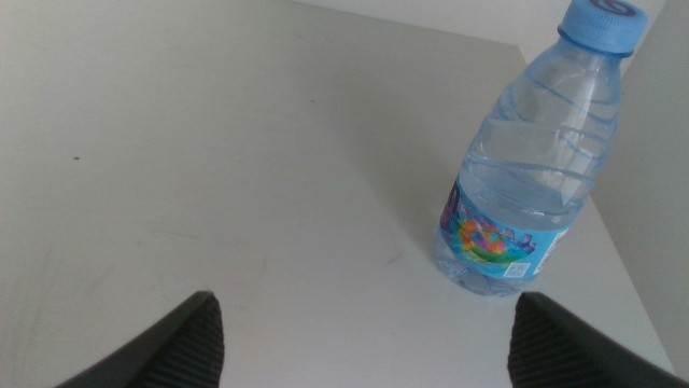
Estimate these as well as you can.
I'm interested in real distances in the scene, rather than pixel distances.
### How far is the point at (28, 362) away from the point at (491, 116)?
about 246 millimeters

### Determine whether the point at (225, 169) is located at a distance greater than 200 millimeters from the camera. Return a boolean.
true

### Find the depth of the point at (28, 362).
about 216 millimeters

